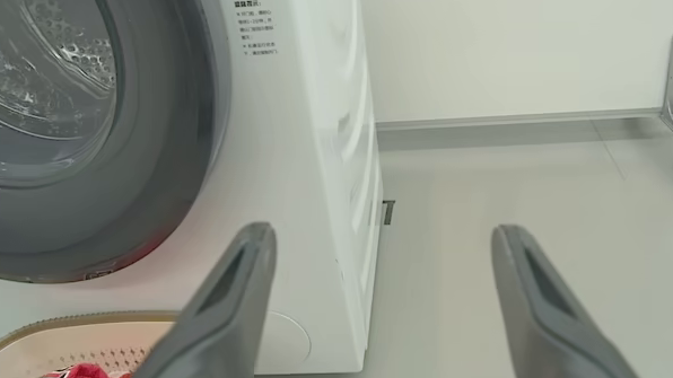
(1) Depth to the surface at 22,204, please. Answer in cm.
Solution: Estimated at 56.7 cm.
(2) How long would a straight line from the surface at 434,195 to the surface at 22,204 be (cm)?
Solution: Around 68.3 cm, point to point.
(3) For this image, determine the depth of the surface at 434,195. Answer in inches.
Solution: About 40.7 in from the camera.
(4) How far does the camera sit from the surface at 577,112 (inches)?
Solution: Its depth is about 43.3 in.
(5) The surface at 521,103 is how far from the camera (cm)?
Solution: It's roughly 110.4 cm from the lens.
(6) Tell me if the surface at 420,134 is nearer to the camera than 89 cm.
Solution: no
